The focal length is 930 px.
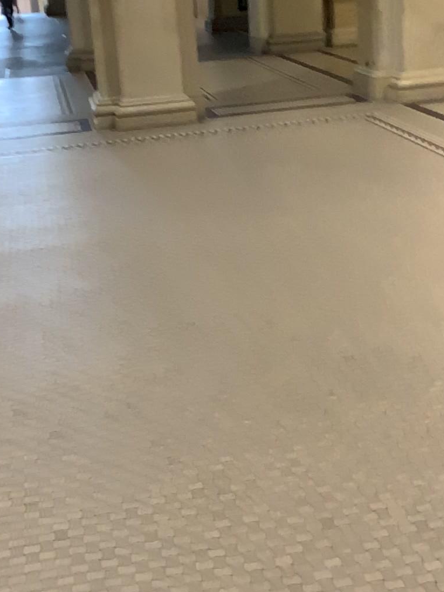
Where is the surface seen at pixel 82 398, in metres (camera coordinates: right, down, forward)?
(-0.50, 0.36, 3.39)

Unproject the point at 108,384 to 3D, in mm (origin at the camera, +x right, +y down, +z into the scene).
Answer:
(-417, 323, 3486)

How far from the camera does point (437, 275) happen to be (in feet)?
14.3

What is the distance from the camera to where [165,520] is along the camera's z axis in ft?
8.73

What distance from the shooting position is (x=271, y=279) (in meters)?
4.43

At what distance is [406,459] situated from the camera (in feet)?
9.49

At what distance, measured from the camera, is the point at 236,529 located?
261cm

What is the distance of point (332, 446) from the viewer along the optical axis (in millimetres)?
2991

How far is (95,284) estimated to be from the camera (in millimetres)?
4483

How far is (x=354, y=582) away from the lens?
93.8 inches

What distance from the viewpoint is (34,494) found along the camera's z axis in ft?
9.27
